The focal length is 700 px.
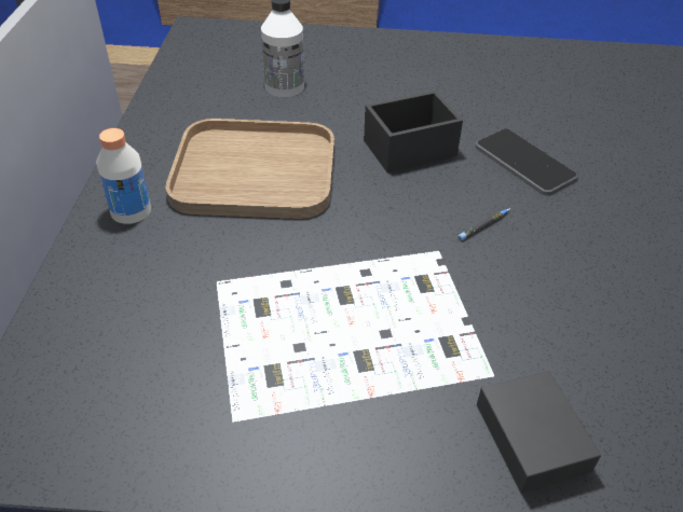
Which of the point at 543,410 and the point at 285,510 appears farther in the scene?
the point at 543,410

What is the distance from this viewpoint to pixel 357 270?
2.996 feet

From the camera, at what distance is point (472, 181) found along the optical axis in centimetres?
105.1

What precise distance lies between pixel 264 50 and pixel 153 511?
76.7cm

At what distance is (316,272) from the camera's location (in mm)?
909

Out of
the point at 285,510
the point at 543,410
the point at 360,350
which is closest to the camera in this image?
the point at 285,510

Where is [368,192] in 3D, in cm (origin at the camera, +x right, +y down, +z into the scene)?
(4.0, -9.4, 102.9)

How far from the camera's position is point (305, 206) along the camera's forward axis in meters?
0.971

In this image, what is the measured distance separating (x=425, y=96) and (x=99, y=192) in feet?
1.689

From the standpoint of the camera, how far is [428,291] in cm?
88.8

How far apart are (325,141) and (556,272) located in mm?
419

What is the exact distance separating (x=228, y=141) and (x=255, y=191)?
13.4cm

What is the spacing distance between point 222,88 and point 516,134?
1.671 feet

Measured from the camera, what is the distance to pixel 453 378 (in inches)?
31.15

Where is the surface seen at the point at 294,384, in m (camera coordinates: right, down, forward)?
(-0.053, 0.144, 0.783)

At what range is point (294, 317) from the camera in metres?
0.854

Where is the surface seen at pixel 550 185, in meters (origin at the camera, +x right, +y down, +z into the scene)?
(0.312, -0.105, 1.034)

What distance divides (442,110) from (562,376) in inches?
18.88

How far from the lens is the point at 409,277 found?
0.905 m

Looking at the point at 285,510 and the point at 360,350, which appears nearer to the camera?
the point at 285,510

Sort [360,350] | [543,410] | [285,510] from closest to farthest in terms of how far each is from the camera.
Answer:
[285,510] < [543,410] < [360,350]

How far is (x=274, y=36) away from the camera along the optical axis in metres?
1.134
